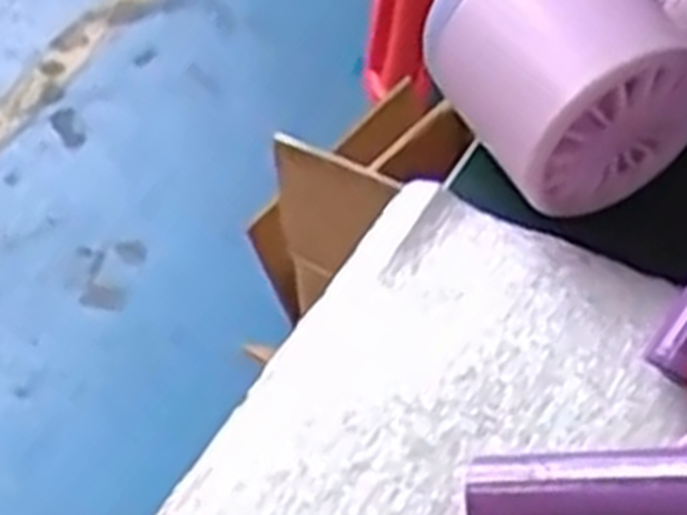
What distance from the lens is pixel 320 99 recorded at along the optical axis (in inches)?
58.80

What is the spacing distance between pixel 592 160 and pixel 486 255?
3.5 cm

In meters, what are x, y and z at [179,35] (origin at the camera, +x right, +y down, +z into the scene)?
(-0.170, -0.230, 1.414)

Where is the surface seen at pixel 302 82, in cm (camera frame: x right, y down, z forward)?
(-4.6, -19.9, 153.2)

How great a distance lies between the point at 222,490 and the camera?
28.0cm

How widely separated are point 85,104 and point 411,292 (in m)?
1.106

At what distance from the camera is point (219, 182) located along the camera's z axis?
4.194ft

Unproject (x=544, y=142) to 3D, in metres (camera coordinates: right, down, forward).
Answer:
(0.048, -0.028, 0.318)

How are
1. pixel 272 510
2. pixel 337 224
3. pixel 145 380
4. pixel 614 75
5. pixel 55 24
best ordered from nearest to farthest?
1. pixel 272 510
2. pixel 614 75
3. pixel 337 224
4. pixel 145 380
5. pixel 55 24

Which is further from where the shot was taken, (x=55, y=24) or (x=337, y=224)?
(x=55, y=24)

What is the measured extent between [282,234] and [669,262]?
622 mm

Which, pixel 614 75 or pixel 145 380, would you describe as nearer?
pixel 614 75

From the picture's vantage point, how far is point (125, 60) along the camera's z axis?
141.7cm

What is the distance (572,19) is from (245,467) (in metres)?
0.135

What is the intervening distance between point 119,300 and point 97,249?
7.2 cm

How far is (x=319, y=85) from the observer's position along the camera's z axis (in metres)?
1.499

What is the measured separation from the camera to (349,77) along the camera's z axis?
4.743ft

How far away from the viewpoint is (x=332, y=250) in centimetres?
88.5

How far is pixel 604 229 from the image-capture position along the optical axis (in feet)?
1.088

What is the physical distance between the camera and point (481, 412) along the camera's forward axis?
0.966 ft

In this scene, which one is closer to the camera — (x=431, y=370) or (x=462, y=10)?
(x=431, y=370)

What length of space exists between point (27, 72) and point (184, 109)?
6.86 inches

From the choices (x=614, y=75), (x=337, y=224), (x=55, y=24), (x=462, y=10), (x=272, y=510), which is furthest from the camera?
(x=55, y=24)
